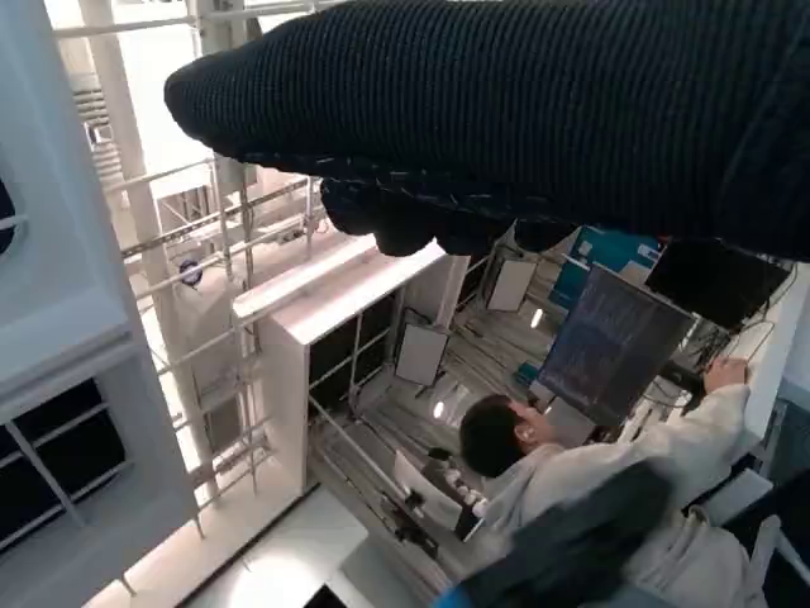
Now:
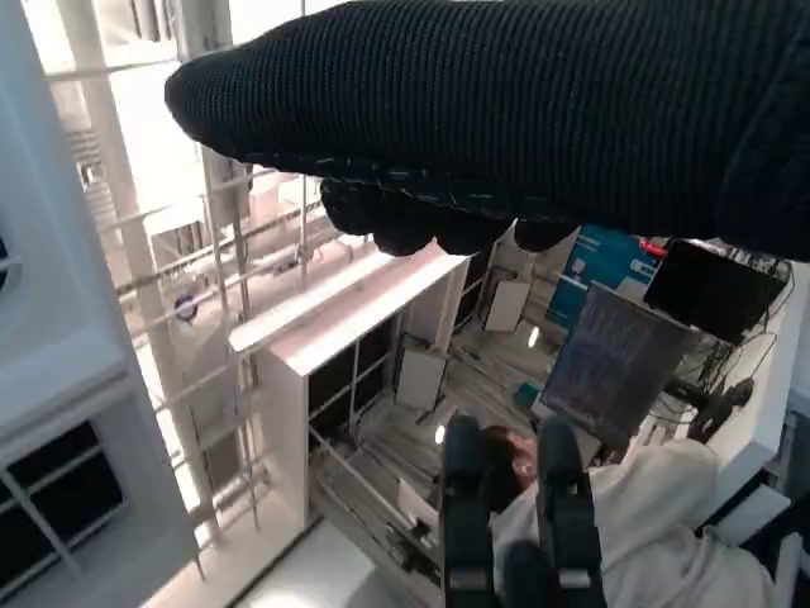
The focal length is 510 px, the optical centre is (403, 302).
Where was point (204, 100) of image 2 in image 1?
on the gripper
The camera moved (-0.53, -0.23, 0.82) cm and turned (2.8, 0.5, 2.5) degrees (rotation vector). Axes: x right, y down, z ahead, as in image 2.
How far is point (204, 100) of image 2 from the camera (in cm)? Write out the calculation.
Match in image 1: it moves with the camera, so can't triangulate
Estimated depth ≈ 8.1 cm
